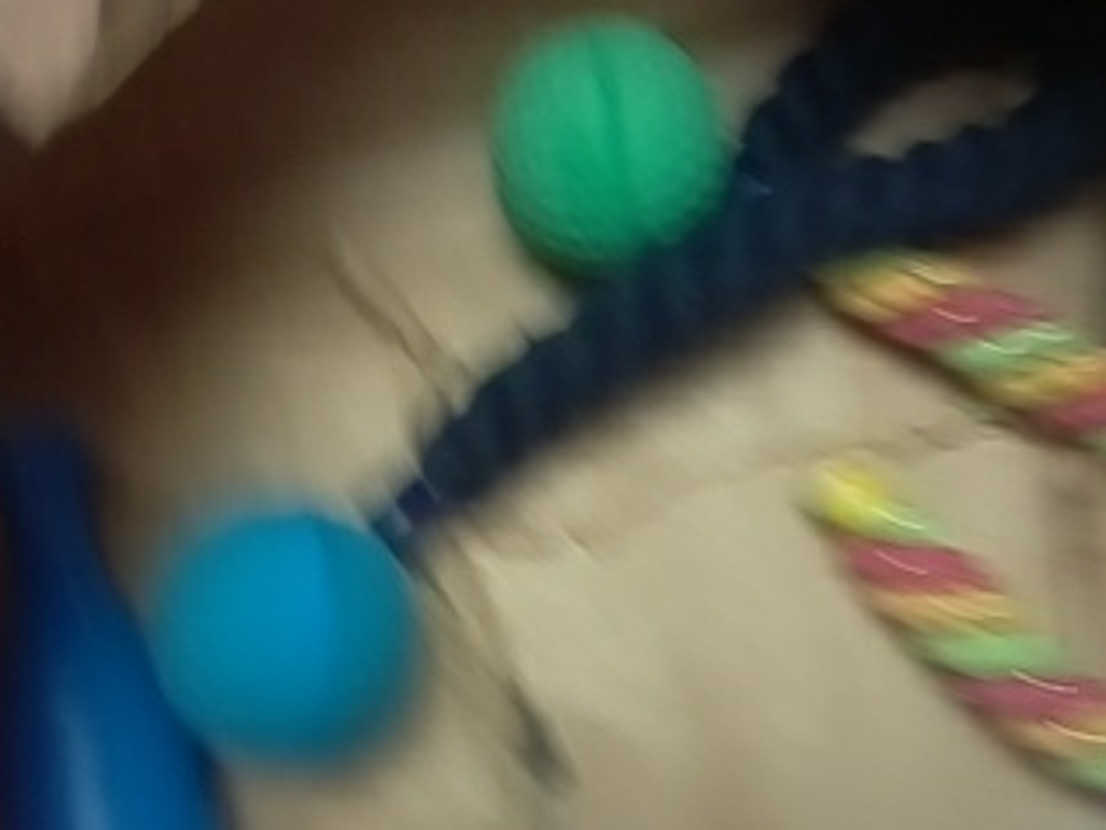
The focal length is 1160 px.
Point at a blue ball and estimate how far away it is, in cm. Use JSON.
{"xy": [278, 625], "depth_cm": 15.7}
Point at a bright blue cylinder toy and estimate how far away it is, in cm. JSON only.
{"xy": [110, 800], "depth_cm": 16.1}
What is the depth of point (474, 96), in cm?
19.5
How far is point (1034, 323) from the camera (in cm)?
19.3
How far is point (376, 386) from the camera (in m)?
0.20
